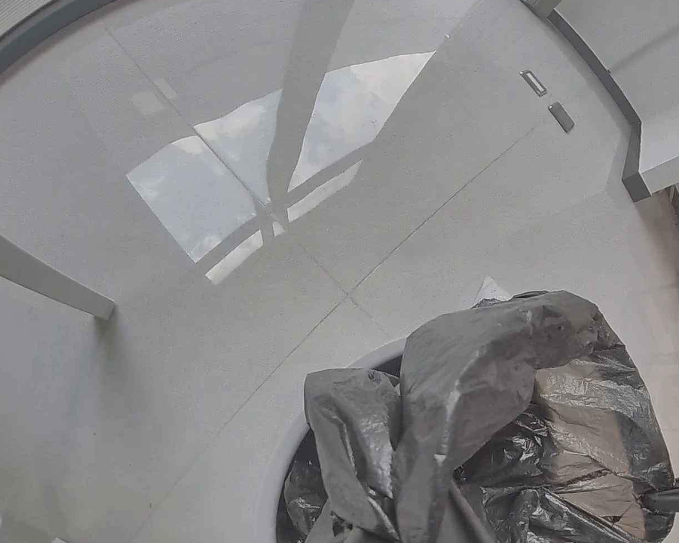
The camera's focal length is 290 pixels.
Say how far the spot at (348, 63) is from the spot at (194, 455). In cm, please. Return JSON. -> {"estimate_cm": 71.9}
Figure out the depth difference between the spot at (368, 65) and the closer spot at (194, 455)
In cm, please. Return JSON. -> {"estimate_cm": 27.8}
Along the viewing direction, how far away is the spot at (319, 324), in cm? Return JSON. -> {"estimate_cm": 38.6}
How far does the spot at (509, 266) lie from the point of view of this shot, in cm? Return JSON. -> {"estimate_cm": 51.3}
